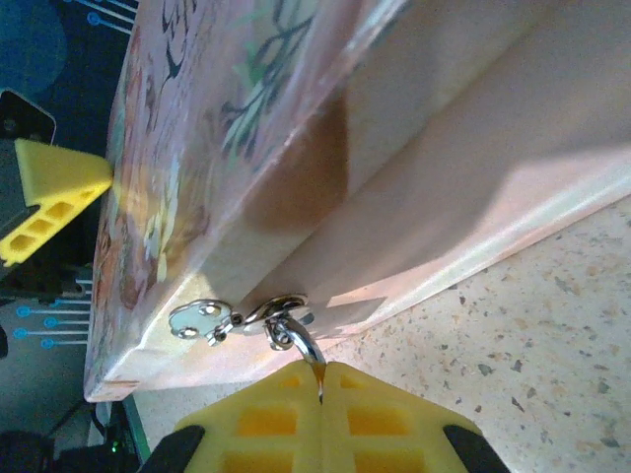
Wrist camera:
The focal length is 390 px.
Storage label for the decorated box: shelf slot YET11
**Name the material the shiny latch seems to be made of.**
Metal.

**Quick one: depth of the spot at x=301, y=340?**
9 cm

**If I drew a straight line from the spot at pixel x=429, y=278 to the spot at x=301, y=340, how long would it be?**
4 cm

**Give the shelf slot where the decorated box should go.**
The decorated box should go in shelf slot YET11.

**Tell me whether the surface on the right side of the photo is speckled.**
Yes, it's speckled.

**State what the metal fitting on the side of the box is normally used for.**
Fastening the box shut.

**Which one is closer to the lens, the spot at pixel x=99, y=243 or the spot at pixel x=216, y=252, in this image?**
the spot at pixel x=216, y=252

